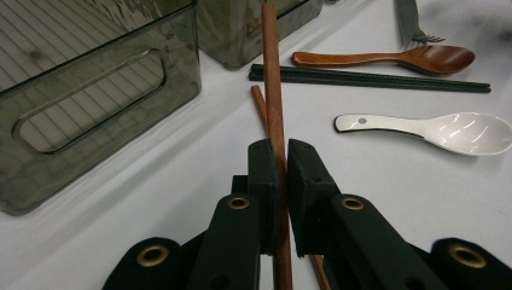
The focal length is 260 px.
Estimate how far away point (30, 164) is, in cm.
13.5
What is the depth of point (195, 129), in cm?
20.0
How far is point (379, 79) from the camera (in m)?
0.248
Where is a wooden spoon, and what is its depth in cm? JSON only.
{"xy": [440, 59], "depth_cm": 25.4}
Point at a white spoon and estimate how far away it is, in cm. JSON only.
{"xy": [473, 134], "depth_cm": 21.0}
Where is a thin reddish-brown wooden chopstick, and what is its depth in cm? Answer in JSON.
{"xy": [269, 51], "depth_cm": 12.8}
